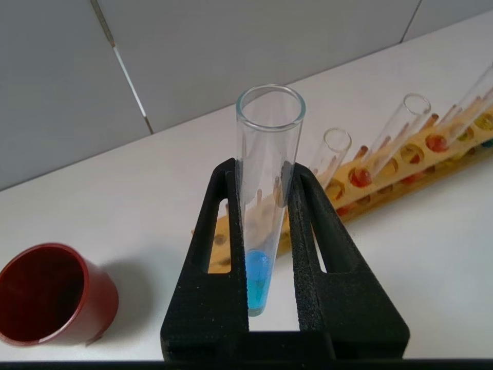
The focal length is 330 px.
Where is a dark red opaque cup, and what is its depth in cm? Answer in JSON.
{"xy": [52, 303], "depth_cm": 33.6}
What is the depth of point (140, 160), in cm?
43.7
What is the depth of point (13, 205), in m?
0.416
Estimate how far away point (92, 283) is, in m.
0.285
